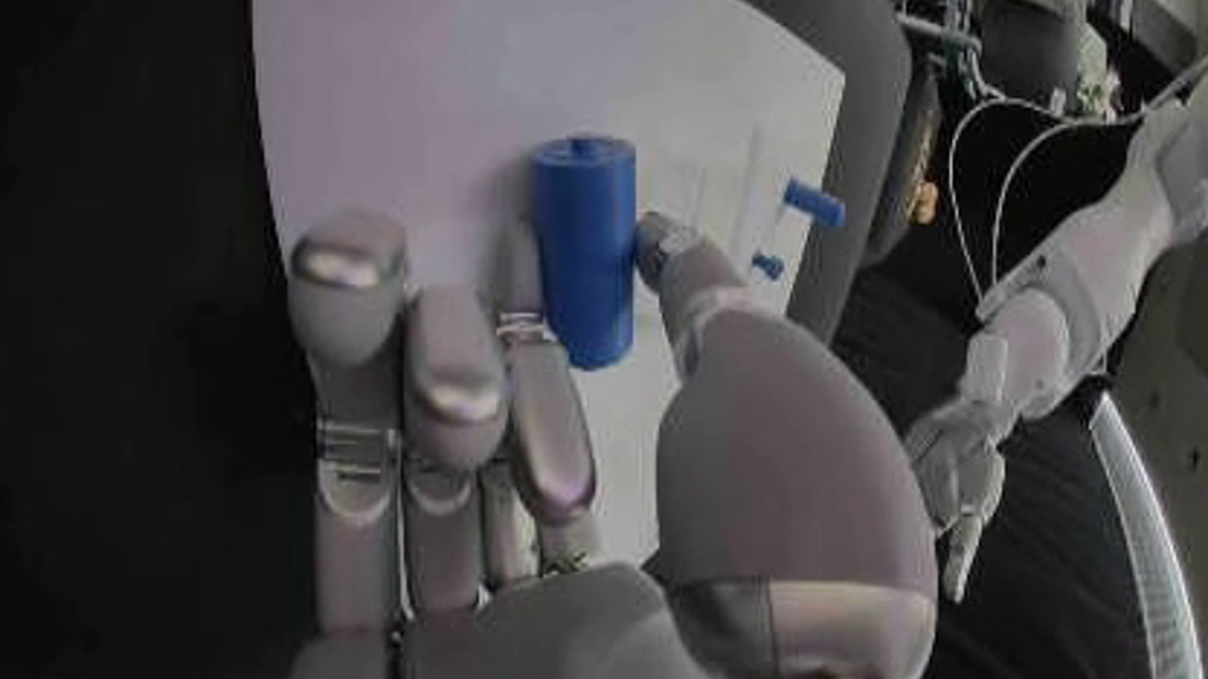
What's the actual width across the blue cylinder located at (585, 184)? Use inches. Probably around 1.1 in.
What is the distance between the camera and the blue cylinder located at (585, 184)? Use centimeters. Its depth is about 10.8 cm.
